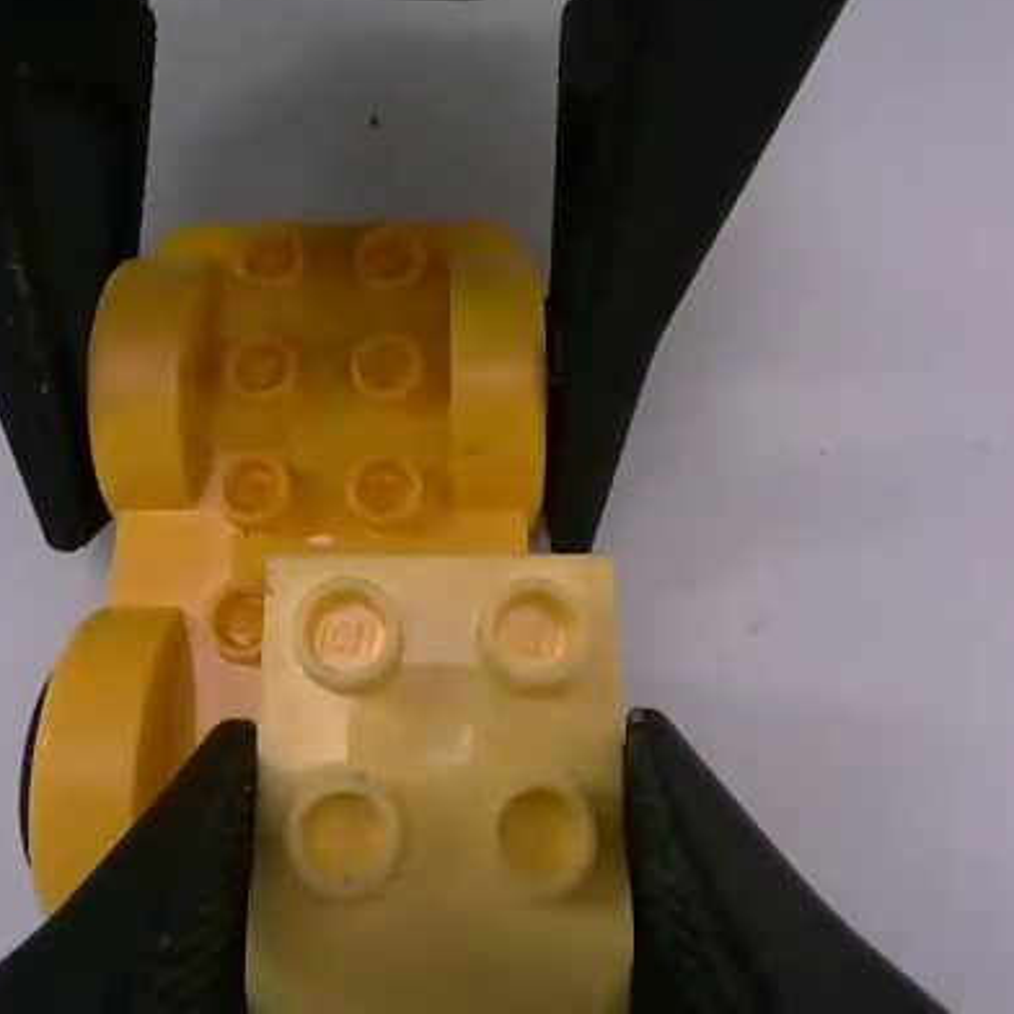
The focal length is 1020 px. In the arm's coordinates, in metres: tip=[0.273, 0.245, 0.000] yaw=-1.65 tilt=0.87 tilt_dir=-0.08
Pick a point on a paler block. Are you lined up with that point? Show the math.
Paler block: at (441, 666)
Spot straight below the gripper: (437, 776)
Gap right in the image ≈ 0.000 m
Gap up in the image ≈ 0.009 m
Image right, in the arm's axes = (cos(yaw), sin(yaw)) = (cos(-1.65), sin(-1.65)) = (-0.079, -0.997)
Image up, in the arm's axes = (-sin(yaw), cos(yaw)) = (0.997, -0.079)
Move = gap right · image right + gap up · image up = 0.000 · (-0.079, -0.997) + 0.009 · (0.997, -0.079) = (0.009, -0.001) m
New position = tip + move = (0.273, 0.245) + (0.009, -0.001) = (0.282, 0.244) m
Length of the move = √(0.009² + (-0.001)²) = 0.009 m
Lined up (within 0.02 m)? 0.009 < 0.02, so yes
